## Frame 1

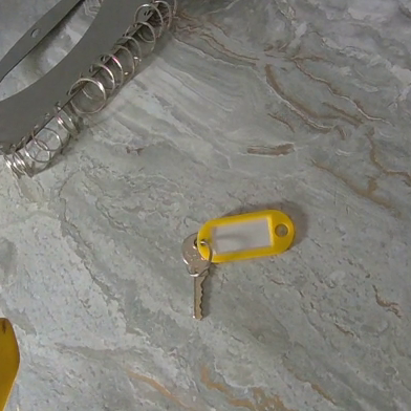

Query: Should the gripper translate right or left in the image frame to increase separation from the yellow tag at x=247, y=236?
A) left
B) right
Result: A
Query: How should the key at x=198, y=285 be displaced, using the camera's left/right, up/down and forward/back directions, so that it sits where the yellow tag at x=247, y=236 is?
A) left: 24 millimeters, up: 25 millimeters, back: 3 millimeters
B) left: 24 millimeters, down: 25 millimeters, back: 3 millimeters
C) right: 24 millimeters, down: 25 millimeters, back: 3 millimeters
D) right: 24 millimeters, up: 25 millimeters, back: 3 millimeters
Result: D
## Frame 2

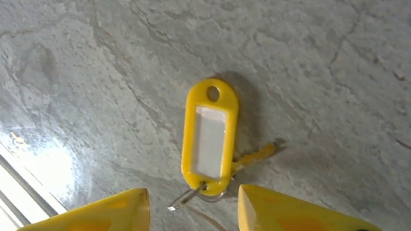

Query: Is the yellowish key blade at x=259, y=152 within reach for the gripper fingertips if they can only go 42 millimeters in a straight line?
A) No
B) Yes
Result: B
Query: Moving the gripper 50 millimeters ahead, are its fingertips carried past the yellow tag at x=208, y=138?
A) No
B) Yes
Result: B
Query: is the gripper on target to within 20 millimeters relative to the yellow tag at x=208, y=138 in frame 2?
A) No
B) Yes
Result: B
